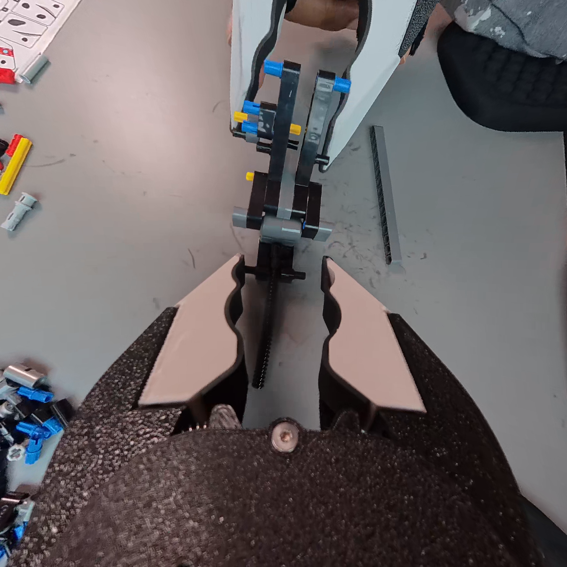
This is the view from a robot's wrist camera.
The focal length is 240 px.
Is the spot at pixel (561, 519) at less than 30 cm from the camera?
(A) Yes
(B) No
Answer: (A) Yes
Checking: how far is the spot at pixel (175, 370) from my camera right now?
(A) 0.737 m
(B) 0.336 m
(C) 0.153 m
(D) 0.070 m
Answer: (D) 0.070 m
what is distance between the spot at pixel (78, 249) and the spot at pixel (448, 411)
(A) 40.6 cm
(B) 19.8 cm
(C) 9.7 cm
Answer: (B) 19.8 cm
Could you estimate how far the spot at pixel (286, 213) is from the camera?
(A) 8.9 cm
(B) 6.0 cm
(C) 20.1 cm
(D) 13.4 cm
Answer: (D) 13.4 cm
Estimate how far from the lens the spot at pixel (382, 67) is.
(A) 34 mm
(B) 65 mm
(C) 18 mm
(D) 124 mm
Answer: (D) 124 mm
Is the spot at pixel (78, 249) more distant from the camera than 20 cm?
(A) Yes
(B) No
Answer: (B) No
